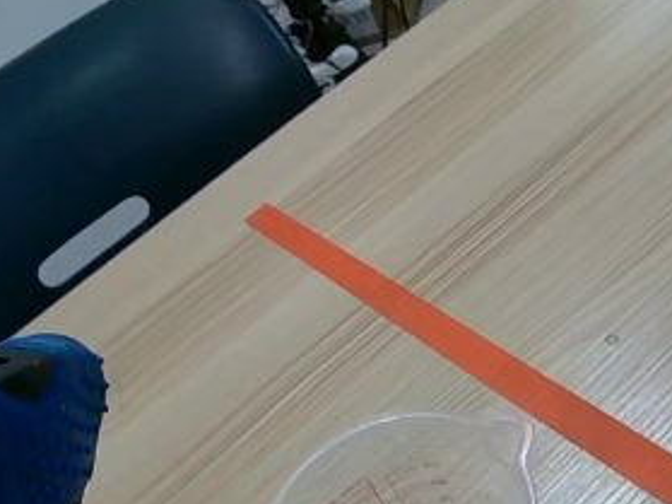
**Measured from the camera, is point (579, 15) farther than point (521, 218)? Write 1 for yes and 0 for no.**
1

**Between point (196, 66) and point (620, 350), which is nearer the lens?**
It looks like point (620, 350) is nearer.

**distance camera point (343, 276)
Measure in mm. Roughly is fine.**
It's 530 mm away.

